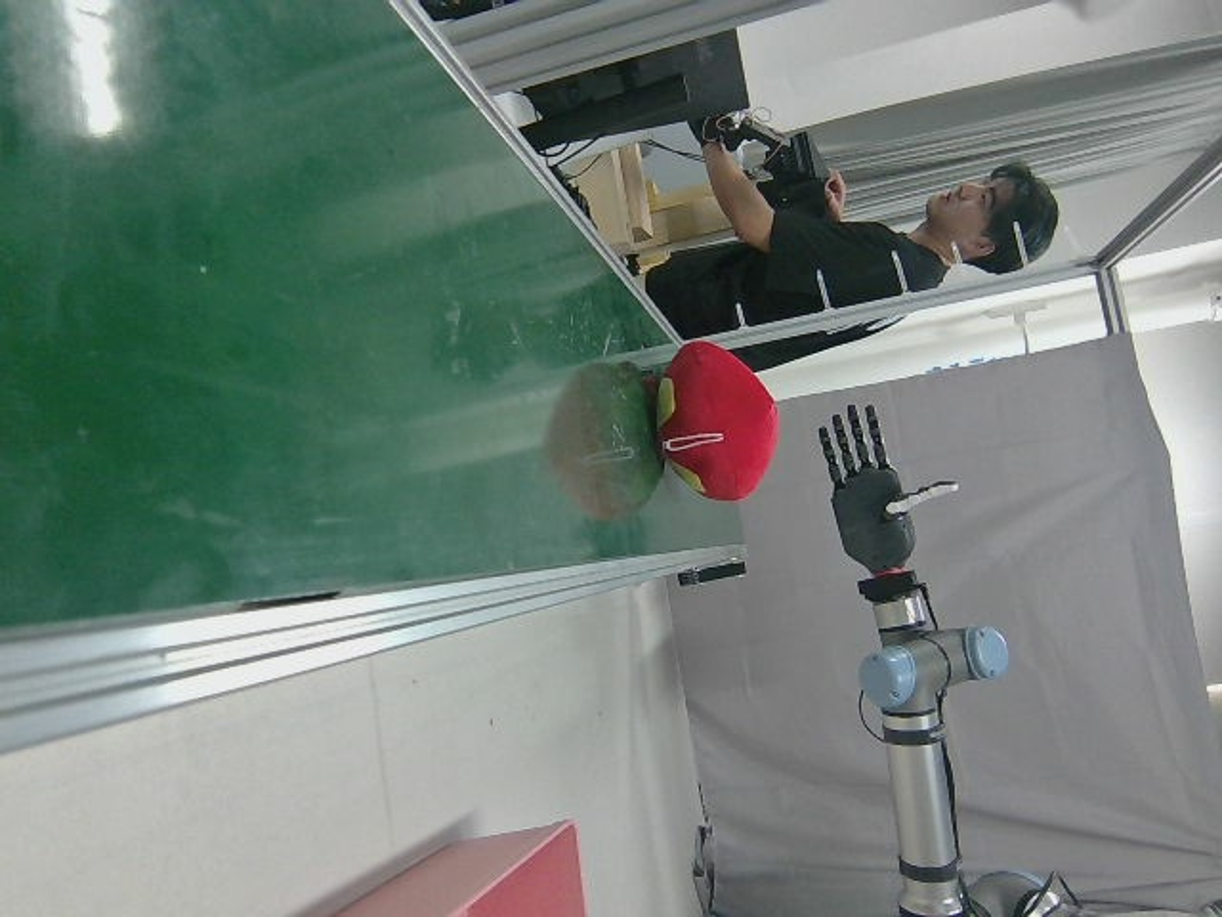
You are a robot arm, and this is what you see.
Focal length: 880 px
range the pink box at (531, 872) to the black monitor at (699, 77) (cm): 111.2
